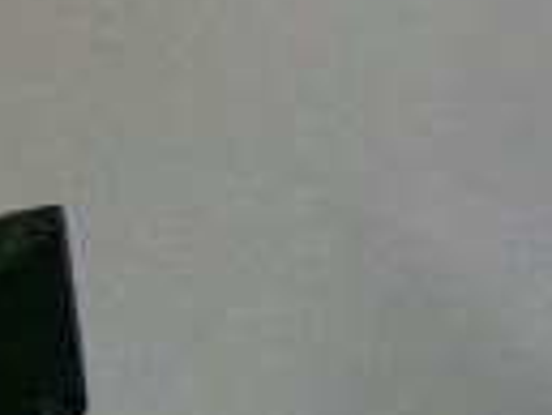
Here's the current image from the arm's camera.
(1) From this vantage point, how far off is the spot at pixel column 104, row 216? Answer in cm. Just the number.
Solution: 17.8
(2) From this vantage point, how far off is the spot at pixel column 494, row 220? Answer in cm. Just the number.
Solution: 15.0
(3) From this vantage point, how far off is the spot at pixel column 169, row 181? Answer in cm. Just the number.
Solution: 17.8
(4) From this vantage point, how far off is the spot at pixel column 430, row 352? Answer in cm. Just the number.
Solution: 13.9
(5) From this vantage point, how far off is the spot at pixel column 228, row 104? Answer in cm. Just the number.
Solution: 18.6
